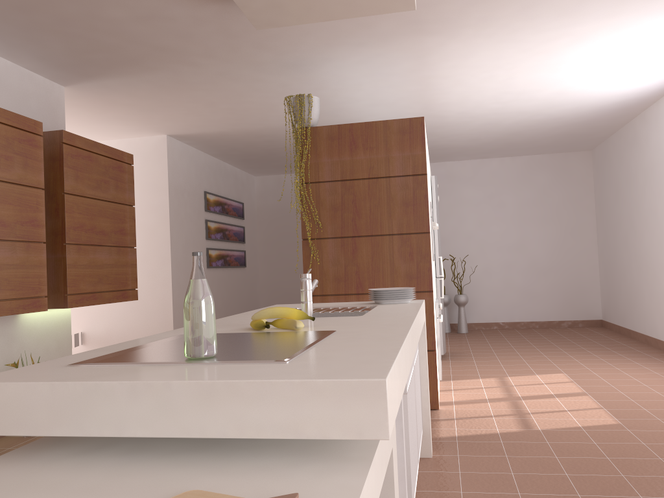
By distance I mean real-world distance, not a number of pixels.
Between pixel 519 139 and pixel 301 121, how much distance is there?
405 centimetres

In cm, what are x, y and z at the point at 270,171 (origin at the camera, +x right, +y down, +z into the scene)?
(-94, -117, 870)

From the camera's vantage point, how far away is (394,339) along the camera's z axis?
4.76 ft

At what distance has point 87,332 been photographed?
6.28 m

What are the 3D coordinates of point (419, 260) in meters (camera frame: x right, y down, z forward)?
(0.60, 0.08, 3.93)

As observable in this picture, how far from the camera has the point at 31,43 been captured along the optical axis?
144 inches

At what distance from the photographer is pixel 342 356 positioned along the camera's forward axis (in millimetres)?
1203

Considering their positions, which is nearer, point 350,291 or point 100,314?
point 350,291

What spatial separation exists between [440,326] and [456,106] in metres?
2.19

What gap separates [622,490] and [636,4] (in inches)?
109

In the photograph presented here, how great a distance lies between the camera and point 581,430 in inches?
129

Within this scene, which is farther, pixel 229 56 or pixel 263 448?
pixel 229 56

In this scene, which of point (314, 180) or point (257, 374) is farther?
point (314, 180)

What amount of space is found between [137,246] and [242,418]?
556 cm

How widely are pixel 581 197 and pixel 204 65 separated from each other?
605 centimetres

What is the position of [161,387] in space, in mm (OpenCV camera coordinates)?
(-303, 246, 1020)

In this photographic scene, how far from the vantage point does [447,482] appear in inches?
102

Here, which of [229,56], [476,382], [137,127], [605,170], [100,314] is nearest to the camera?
[229,56]

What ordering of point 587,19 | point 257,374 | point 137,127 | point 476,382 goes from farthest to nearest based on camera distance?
1. point 137,127
2. point 476,382
3. point 587,19
4. point 257,374

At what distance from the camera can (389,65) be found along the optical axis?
4.35 m

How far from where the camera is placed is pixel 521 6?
11.3 ft

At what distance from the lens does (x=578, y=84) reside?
5034 mm

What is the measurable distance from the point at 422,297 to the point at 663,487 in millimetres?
1813
